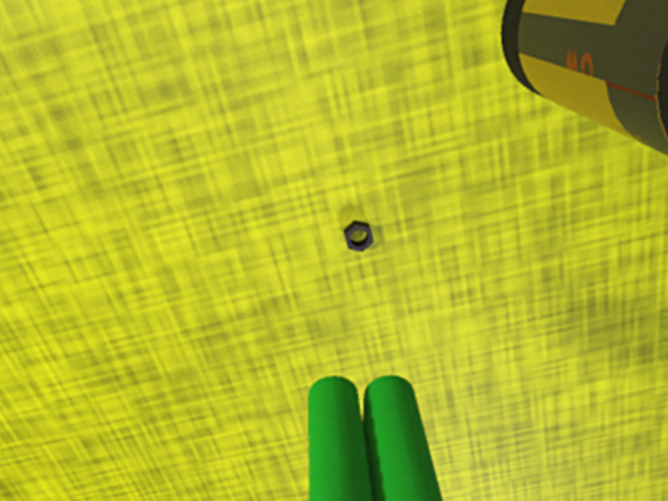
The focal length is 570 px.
the nut at (360, 243) camera range: 0.207 m.
deeper object, the bottle at (638, 46) vs the spot at (522, 407): The spot at (522, 407).
viewer distance to the spot at (547, 15): 0.152 m.
range to the spot at (653, 352): 0.243 m.
distance from camera to the spot at (309, 175): 0.198 m.
the spot at (308, 21) depth estimate: 0.177 m.
the spot at (547, 15) to the nut at (360, 243) dist: 0.091 m.
camera-to-spot at (423, 406) distance: 0.246 m.
